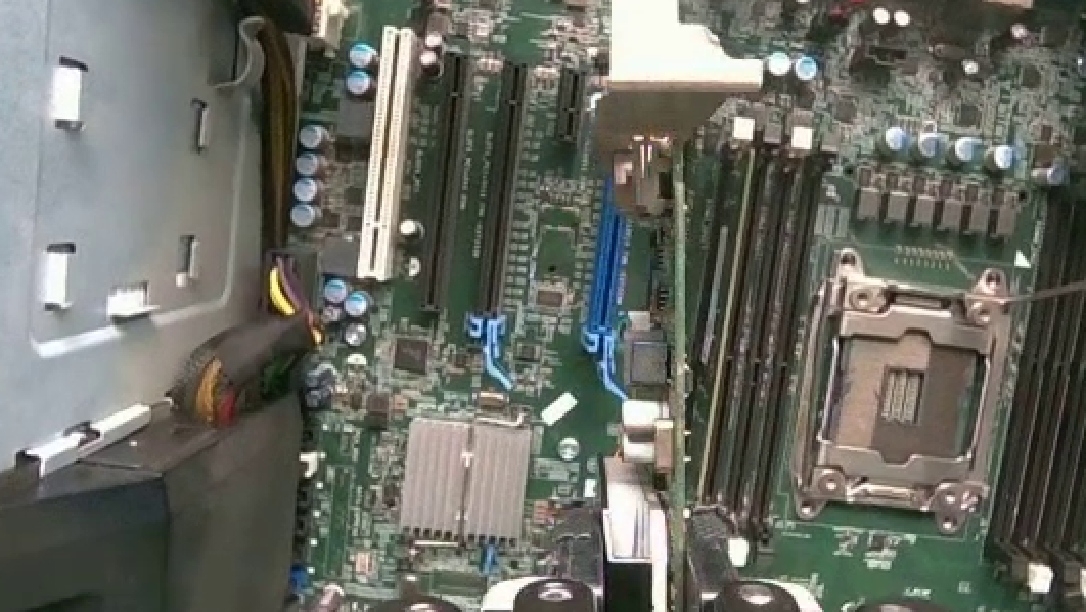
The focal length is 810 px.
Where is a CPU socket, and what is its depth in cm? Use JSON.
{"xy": [911, 359], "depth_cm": 29.7}
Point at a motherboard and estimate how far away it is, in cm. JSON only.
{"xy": [937, 156], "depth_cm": 29.3}
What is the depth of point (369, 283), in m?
0.288
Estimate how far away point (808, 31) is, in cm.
28.7
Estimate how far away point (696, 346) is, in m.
0.294
